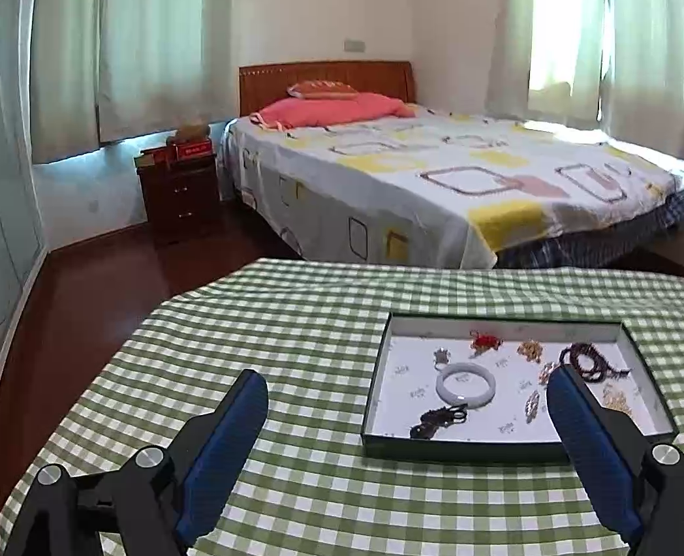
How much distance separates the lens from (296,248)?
1588 mm

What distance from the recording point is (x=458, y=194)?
858mm

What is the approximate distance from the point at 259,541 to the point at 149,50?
8.170ft

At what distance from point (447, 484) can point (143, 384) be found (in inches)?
15.48

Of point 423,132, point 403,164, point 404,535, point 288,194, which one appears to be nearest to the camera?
point 404,535

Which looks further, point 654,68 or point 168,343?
point 654,68

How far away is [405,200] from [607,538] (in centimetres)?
77.8

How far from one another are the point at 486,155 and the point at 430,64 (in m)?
1.813

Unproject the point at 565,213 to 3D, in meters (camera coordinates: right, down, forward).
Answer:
(0.538, -0.157, 0.854)

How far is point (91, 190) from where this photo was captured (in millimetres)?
2120

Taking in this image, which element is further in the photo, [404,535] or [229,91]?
[229,91]

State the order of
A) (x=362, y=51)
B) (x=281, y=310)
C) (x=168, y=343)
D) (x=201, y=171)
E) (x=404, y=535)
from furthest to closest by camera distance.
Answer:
(x=362, y=51)
(x=201, y=171)
(x=281, y=310)
(x=168, y=343)
(x=404, y=535)

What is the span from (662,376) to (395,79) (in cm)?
290.7

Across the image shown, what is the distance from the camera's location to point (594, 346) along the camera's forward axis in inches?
18.28

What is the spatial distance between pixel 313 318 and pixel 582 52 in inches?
74.66

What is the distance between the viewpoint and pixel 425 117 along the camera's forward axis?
2293 mm

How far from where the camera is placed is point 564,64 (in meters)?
1.618

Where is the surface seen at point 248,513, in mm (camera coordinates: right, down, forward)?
(-94, 214, 317)

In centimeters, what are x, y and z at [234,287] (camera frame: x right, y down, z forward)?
(-19.9, 1.8, 72.2)

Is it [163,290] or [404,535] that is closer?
[404,535]

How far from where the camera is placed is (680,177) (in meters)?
1.242

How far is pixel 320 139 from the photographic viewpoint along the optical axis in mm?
1633

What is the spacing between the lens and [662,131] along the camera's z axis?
4.145 ft
